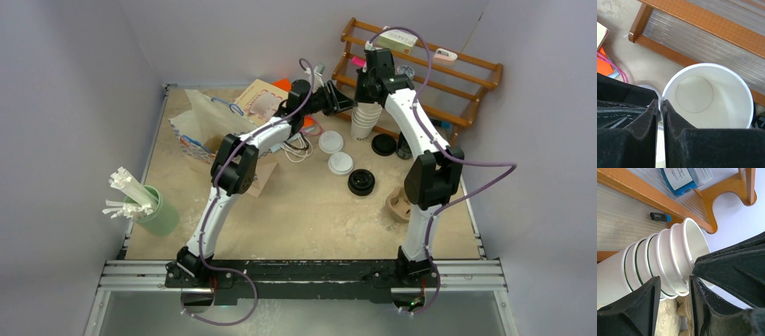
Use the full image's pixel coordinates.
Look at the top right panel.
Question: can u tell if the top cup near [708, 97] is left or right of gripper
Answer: Right

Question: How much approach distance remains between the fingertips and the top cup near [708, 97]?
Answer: Around 3.9 cm

